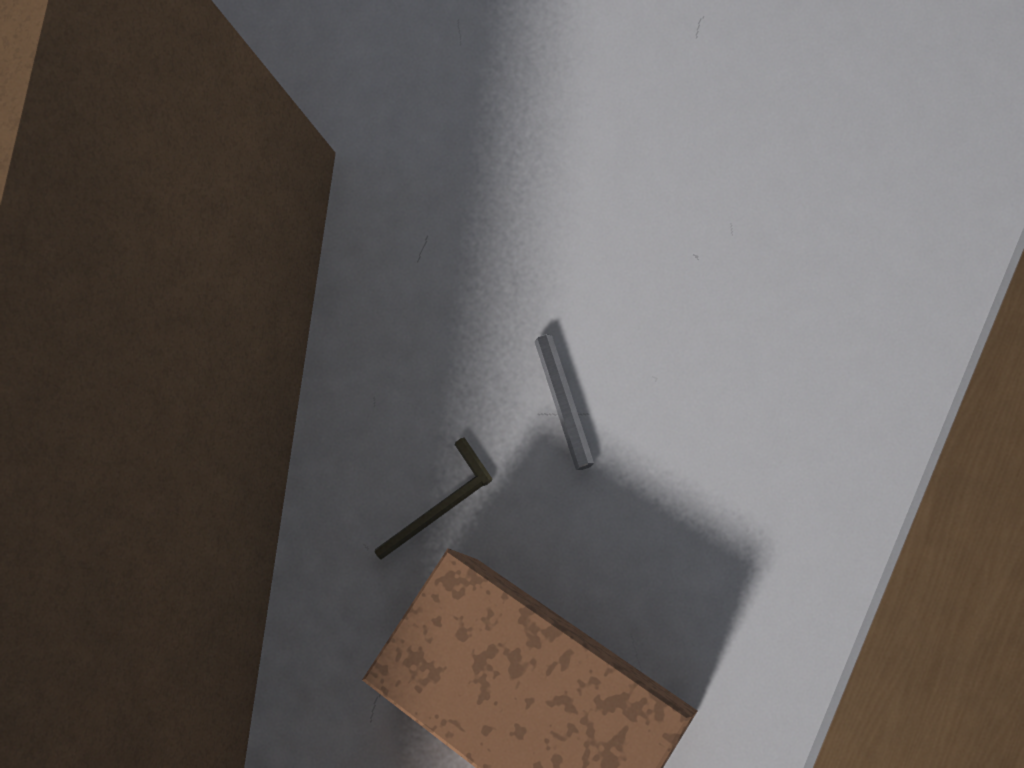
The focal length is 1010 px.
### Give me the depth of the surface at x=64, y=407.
Around 18.6 cm.

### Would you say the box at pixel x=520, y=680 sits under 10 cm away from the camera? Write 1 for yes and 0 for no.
0

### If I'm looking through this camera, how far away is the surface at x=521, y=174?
Around 28.3 cm.

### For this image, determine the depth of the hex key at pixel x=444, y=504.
Around 26.0 cm.

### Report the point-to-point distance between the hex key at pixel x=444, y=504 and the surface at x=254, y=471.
Around 4.9 cm.

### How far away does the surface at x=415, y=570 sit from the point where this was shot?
Around 26.1 cm.

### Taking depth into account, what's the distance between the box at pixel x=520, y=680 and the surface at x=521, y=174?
Around 13.9 cm.

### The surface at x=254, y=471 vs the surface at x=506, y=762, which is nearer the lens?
The surface at x=506, y=762.

